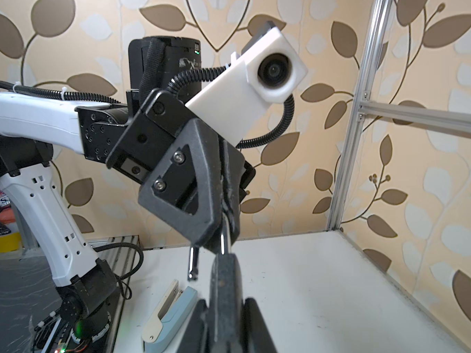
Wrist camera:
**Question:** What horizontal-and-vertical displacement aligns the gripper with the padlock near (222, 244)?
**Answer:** left 0.1 centimeters and up 2.1 centimeters

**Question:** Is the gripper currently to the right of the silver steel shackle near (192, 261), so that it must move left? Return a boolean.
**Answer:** true

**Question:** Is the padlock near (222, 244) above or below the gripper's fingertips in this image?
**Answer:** above

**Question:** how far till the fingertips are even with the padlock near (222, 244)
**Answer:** about 1.4 centimeters

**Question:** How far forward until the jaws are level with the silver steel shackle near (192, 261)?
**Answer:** about 2.0 centimeters

